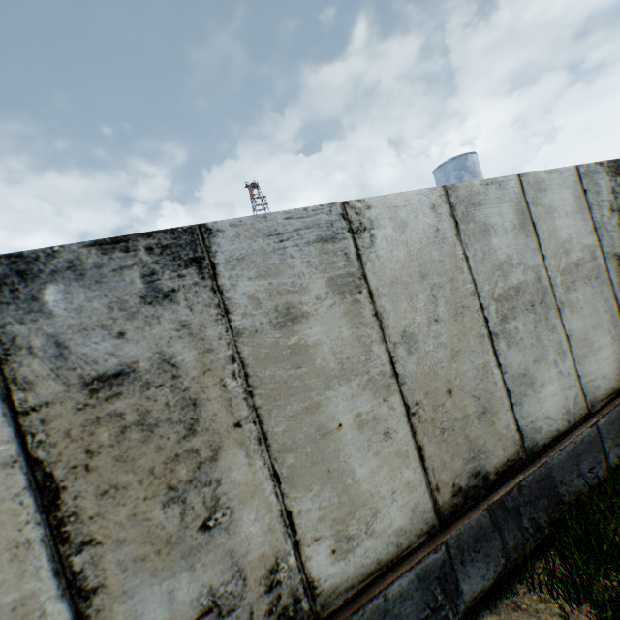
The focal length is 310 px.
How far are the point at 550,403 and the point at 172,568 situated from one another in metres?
3.81

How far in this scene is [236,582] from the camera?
6.64ft

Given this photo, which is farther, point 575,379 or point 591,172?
point 591,172

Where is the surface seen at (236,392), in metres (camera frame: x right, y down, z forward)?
(-0.51, 0.58, 2.15)

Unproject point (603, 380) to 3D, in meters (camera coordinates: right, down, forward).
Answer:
(3.59, 0.86, 3.80)

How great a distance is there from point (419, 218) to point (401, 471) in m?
2.27

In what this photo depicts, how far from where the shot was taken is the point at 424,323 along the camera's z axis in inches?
112

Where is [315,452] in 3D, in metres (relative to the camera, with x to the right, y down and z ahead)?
(0.04, 1.07, 2.32)

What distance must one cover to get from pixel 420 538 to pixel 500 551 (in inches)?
36.0

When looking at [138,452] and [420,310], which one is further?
[420,310]

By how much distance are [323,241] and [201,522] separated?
2.15m

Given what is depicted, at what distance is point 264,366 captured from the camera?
88.4 inches

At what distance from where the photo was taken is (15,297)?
1754mm

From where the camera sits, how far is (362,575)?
7.73 feet

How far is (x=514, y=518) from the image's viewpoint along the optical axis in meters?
2.95

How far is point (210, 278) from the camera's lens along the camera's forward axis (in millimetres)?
2170

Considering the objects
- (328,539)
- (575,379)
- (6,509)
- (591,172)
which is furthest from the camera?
(591,172)

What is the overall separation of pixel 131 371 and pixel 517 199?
419 cm

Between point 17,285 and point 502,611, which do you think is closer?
point 17,285

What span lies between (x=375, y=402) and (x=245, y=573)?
146 centimetres

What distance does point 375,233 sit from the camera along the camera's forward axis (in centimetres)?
274

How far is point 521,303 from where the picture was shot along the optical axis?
11.1 ft

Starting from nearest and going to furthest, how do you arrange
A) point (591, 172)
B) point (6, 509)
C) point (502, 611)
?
point (6, 509) → point (502, 611) → point (591, 172)
